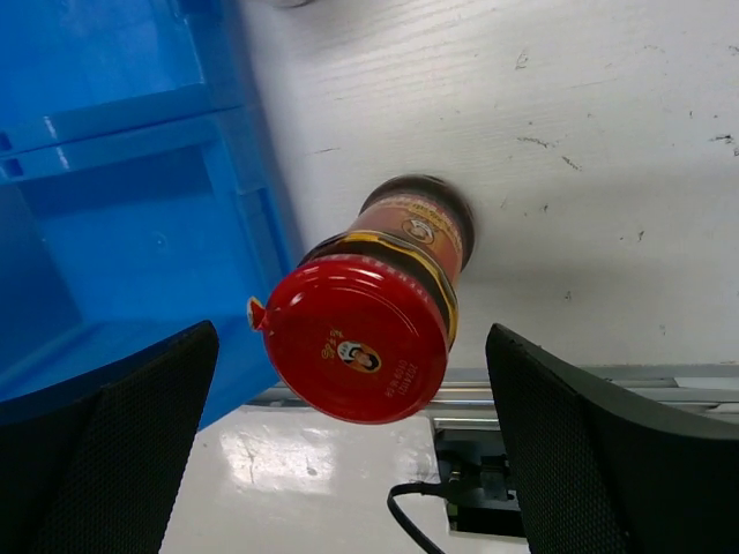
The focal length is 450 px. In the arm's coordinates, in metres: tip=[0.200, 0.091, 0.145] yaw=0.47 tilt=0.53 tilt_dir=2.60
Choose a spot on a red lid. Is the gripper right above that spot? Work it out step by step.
Red lid: at (355, 335)
Going straight down, the gripper lands at: (350, 334)
Gap right in the image: about 0.002 m
Gap up in the image: about 0.001 m
Image right, in the arm's axes = (cos(yaw), sin(yaw)) = (cos(0.47), sin(0.47)) = (0.892, 0.453)
Image up, in the arm's axes = (-sin(yaw), cos(yaw)) = (-0.453, 0.892)
Move = gap right * image right + gap up * image up = 0.002 * (0.892, 0.453) + 0.001 * (-0.453, 0.892) = (0.001, 0.002) m
Target = tip + move = (0.200, 0.091) + (0.001, 0.002) = (0.201, 0.093) m
Distance to move = sqrt(0.001^2 + 0.002^2) = 0.002 m
Lined up (within 0.02 m)? 0.002 < 0.02, so yes
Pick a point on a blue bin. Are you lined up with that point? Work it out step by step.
Blue bin: at (142, 233)
Going straight down, the gripper lands at: (350, 334)
Gap right in the image: about -0.207 m
Gap up in the image: about -0.030 m (as if seen from straight overhead; perspective puts the point's pixel above the landing spot)
Image right, in the arm's axes = (cos(yaw), sin(yaw)) = (cos(0.47), sin(0.47)) = (0.892, 0.453)
Image up, in the arm's axes = (-sin(yaw), cos(yaw)) = (-0.453, 0.892)
Move = gap right * image right + gap up * image up = -0.207 * (0.892, 0.453) + (-0.030) * (-0.453, 0.892) = (-0.171, -0.121) m
Target = tip + move = (0.200, 0.091) + (-0.171, -0.121) = (0.029, -0.030) m
Distance to move = sqrt((-0.171)^2 + (-0.121)^2) = 0.209 m
Lined up (within 0.02 m)? 0.209 >= 0.02, so no
